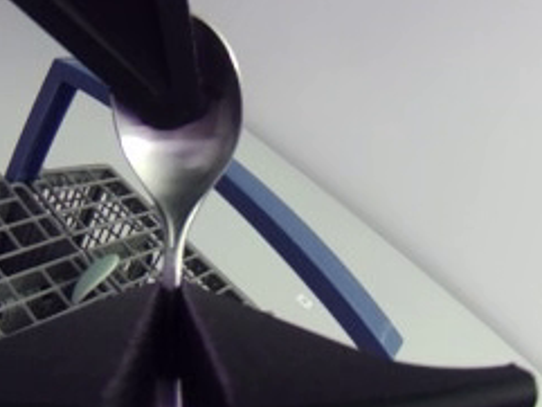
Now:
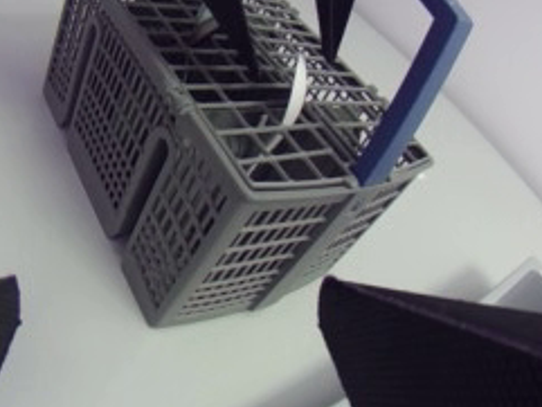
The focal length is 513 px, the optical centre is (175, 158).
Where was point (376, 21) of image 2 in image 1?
hidden
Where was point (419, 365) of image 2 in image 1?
on the gripper
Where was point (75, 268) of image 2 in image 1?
out of view
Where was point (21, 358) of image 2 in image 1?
out of view
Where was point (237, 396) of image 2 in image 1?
out of view
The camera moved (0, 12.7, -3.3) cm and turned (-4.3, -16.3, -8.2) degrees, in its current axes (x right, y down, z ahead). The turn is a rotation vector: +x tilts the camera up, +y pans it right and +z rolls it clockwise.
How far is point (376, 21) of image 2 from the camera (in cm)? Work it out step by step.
Same point in image 1: hidden, so can't triangulate
Estimated depth ≈ 81.6 cm
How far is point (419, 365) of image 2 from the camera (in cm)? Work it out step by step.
Same point in image 1: it moves with the camera, so can't triangulate
Estimated depth ≈ 6.5 cm
